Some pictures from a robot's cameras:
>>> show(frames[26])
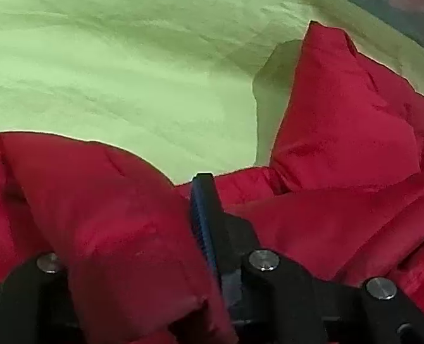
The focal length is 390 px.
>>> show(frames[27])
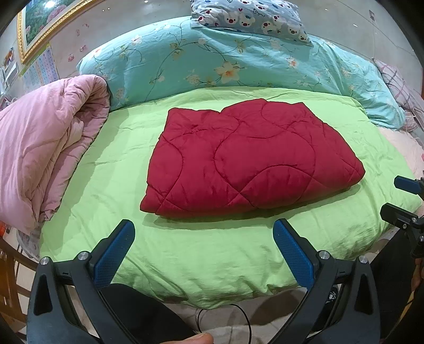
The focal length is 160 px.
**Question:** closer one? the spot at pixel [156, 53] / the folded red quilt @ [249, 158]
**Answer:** the folded red quilt @ [249, 158]

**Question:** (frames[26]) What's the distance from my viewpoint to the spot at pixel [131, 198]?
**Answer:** 9.2cm

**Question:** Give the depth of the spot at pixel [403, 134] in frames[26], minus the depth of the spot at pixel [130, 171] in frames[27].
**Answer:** -21.1cm

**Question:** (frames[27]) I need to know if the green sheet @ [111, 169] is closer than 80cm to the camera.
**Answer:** yes

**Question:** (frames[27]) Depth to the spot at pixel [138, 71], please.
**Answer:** 56.2cm

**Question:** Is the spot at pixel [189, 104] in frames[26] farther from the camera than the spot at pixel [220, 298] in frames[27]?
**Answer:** no

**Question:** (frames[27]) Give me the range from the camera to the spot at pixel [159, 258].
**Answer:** 26.5cm

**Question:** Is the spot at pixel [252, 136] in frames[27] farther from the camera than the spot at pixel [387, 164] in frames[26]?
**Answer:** yes

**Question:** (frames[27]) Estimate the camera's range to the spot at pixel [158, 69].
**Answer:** 56.8cm

